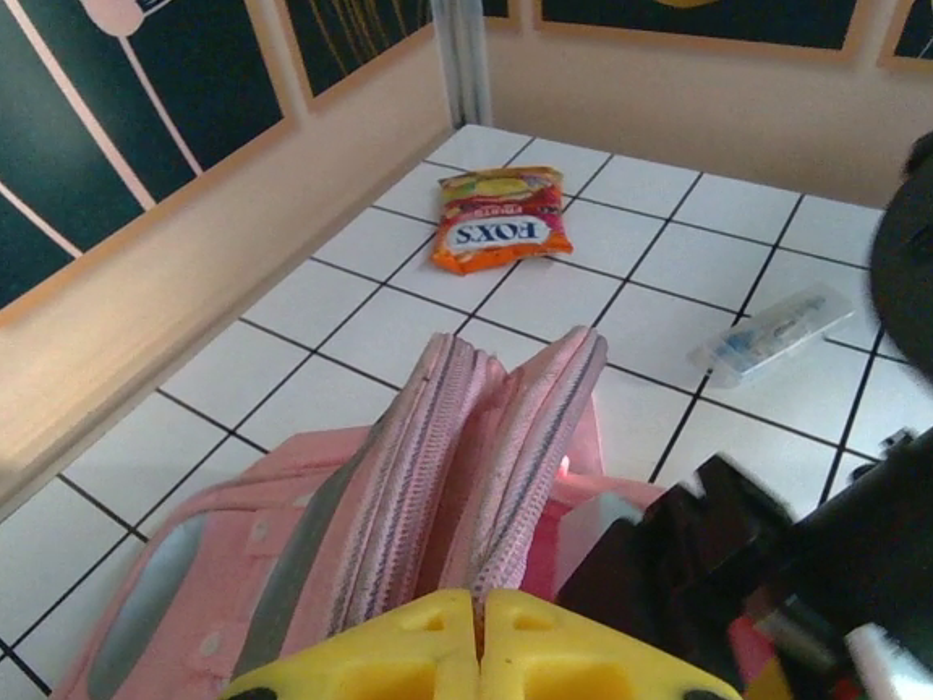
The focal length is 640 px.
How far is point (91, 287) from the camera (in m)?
0.514
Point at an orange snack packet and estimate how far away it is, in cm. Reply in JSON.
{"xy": [501, 214], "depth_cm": 60.0}
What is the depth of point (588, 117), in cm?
75.5
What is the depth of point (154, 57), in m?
0.494
